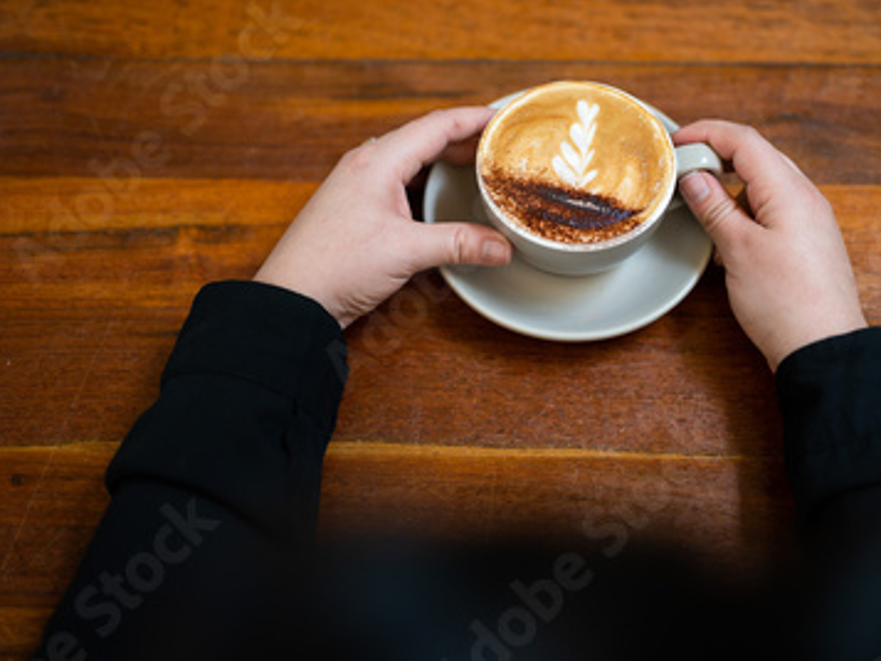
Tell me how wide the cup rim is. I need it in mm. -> 101
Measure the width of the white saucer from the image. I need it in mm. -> 147
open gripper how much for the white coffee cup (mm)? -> 97
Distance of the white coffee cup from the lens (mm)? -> 447
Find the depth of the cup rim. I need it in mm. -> 448
